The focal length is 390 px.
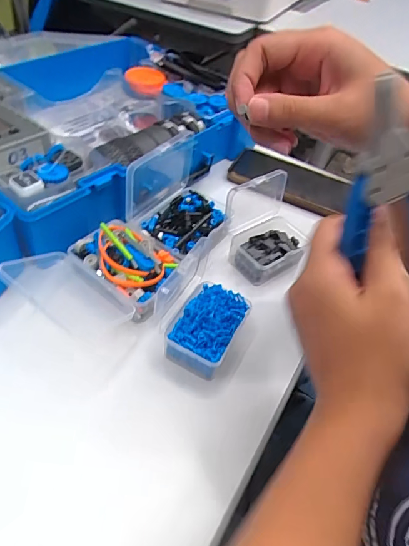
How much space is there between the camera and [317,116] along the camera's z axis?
0.795 feet

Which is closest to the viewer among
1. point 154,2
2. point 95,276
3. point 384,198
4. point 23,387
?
point 384,198

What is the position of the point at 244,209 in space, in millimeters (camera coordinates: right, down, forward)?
(43, -67, 417)

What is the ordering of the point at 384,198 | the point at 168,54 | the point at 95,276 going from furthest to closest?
the point at 168,54 → the point at 95,276 → the point at 384,198

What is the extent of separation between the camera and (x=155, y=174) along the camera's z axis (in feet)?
1.395

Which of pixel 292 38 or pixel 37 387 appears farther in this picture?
pixel 37 387

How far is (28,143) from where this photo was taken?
0.368 m

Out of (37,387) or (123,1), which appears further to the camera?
(123,1)

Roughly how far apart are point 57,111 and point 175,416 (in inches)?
17.01

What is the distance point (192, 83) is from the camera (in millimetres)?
497

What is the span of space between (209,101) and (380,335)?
15.06 inches

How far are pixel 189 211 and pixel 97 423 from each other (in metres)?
0.226

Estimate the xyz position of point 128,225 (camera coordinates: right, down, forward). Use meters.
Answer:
(-0.075, -0.046, 0.379)

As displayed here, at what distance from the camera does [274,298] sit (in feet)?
1.237

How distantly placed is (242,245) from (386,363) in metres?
0.218

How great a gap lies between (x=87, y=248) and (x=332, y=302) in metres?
0.228

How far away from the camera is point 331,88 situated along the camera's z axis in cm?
24.8

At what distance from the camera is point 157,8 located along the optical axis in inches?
36.53

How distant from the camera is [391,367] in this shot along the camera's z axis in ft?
0.657

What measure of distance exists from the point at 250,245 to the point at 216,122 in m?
0.161

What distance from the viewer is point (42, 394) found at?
0.916 ft

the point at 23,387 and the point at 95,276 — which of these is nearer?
the point at 23,387

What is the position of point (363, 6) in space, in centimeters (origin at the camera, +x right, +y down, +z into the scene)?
(41.8, -70.3, 107.4)
